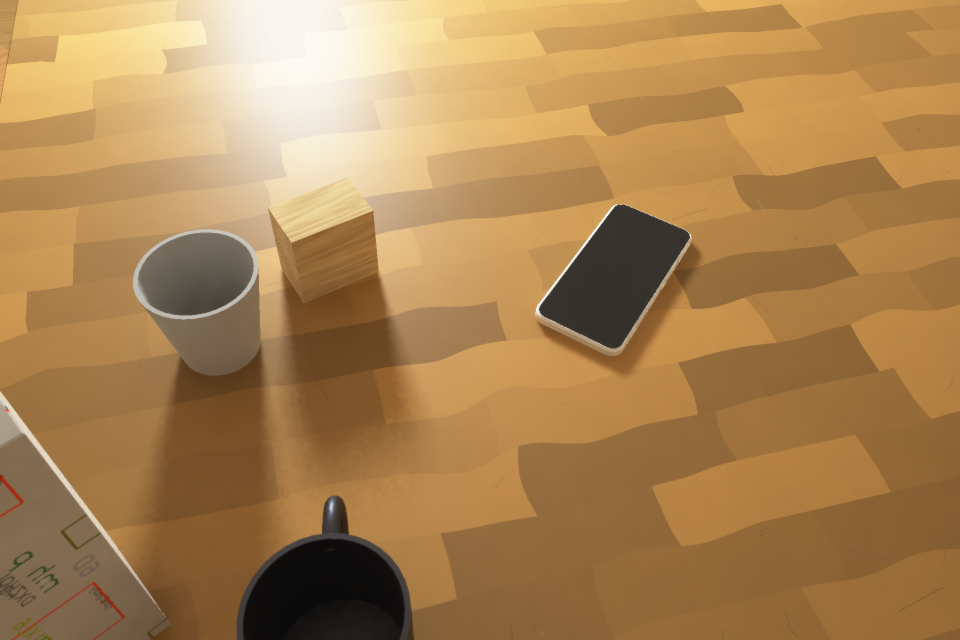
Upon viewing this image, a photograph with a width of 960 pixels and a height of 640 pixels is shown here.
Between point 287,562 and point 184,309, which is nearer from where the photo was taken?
point 287,562

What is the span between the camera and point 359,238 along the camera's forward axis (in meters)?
0.603

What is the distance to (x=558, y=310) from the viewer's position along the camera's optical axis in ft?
2.008

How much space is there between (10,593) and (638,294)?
0.447m

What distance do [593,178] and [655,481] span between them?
0.298 metres

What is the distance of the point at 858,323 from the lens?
0.625m

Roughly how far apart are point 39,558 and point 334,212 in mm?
311

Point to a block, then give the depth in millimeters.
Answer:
(325, 239), 584 millimeters

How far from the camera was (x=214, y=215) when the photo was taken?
2.213ft

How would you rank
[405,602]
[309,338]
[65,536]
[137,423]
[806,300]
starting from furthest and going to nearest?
[806,300]
[309,338]
[137,423]
[405,602]
[65,536]

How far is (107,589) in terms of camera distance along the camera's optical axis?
399 millimetres

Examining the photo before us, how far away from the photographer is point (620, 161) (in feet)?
2.417

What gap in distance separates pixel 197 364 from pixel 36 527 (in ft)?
0.758

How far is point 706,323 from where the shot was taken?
24.40 inches

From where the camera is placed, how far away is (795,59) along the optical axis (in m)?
0.851

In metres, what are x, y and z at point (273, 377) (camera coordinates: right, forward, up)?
(-0.146, 0.574, -0.041)

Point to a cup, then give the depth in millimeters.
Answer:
(202, 287), 583 millimeters

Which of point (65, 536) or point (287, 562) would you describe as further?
point (287, 562)

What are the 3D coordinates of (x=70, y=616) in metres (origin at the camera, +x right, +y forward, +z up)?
(-0.197, 0.391, -0.143)
